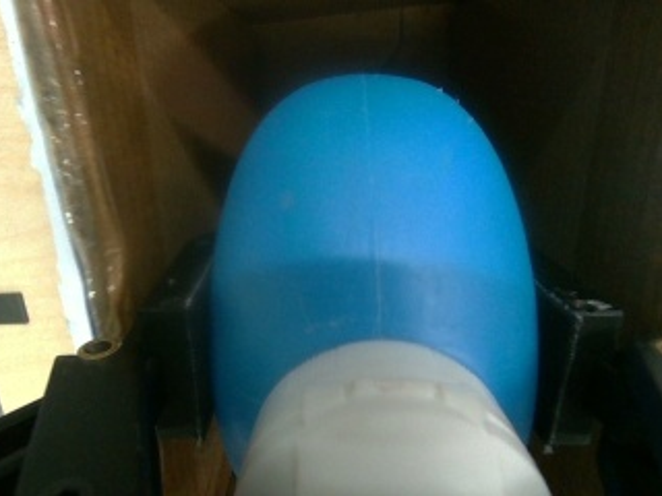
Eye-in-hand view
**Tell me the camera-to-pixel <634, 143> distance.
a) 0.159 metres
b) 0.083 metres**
b

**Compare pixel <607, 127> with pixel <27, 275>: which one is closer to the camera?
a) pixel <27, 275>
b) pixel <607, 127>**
b

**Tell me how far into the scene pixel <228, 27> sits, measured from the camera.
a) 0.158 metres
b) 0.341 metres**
a

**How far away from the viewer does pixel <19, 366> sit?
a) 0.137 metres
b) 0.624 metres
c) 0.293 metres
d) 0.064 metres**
c

